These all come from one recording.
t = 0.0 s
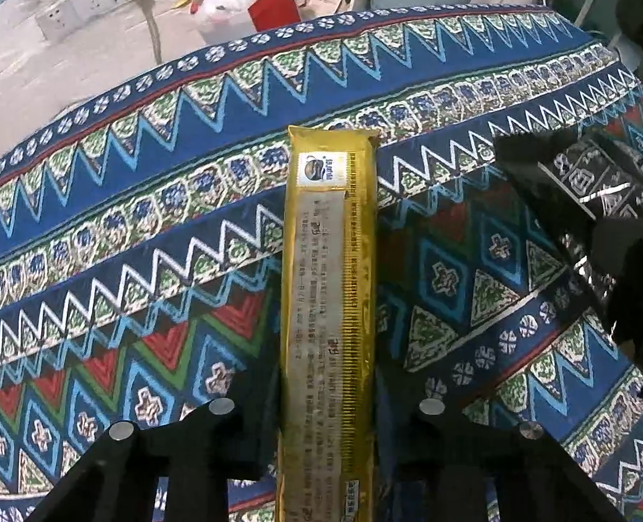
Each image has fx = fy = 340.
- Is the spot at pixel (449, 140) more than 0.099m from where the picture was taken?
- yep
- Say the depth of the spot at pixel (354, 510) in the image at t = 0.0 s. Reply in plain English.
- The range from the camera to the spot at pixel (354, 510) in the image at t = 0.0 s is 0.081m.
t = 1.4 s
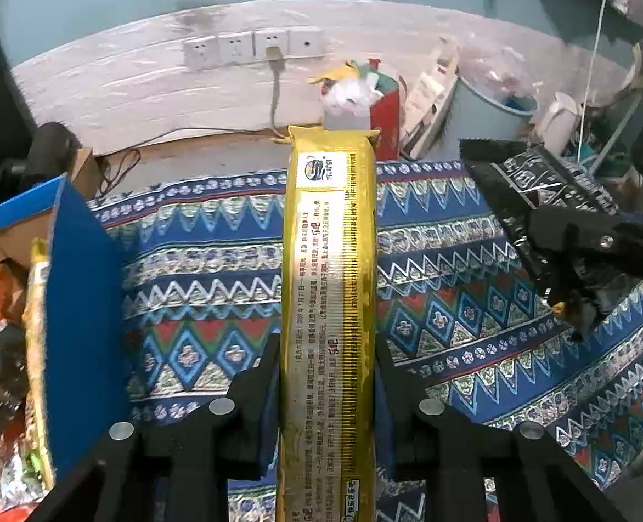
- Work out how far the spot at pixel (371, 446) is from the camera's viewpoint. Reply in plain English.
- The estimated depth of the spot at pixel (371, 446) from the camera is 0.093m.
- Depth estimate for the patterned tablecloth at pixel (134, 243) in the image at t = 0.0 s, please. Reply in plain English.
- As far as I can tell, the patterned tablecloth at pixel (134, 243) in the image at t = 0.0 s is 0.143m from the camera.
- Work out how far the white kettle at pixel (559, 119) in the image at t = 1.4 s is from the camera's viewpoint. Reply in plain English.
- The distance from the camera to the white kettle at pixel (559, 119) in the image at t = 1.4 s is 0.809m.
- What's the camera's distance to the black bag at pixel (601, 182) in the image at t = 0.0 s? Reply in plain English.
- The camera sees the black bag at pixel (601, 182) in the image at t = 0.0 s at a depth of 0.079m.
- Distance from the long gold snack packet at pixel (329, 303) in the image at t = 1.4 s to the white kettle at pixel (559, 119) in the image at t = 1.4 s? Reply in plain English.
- In the real scene, the white kettle at pixel (559, 119) in the image at t = 1.4 s and the long gold snack packet at pixel (329, 303) in the image at t = 1.4 s are separated by 1.134m, point to point.
